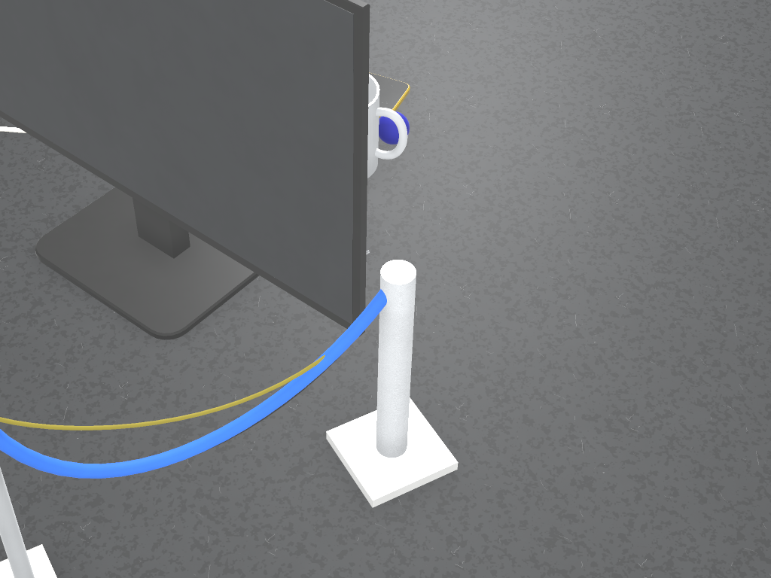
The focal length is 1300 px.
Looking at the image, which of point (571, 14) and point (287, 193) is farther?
point (571, 14)

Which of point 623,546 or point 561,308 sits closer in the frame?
point 623,546

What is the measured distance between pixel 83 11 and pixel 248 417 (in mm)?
432

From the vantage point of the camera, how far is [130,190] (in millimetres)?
1369

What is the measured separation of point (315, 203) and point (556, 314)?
34.0cm

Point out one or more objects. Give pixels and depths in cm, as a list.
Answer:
- monitor (200, 147): 123.5 cm

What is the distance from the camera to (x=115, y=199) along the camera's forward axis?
1.478 m

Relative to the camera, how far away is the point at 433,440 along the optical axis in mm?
1238

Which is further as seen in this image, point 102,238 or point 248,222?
point 102,238

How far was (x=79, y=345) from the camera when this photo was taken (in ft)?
4.379

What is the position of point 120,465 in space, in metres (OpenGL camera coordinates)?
(-0.213, -0.142, -1.048)

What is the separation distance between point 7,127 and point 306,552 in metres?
0.706

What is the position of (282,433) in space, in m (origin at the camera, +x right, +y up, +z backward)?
(-0.099, -0.139, -1.260)

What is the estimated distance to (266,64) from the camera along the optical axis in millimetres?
1097

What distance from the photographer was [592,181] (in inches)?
60.38

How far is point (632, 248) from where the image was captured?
1453 mm

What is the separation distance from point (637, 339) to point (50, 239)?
0.642 m

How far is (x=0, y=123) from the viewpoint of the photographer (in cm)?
158.6
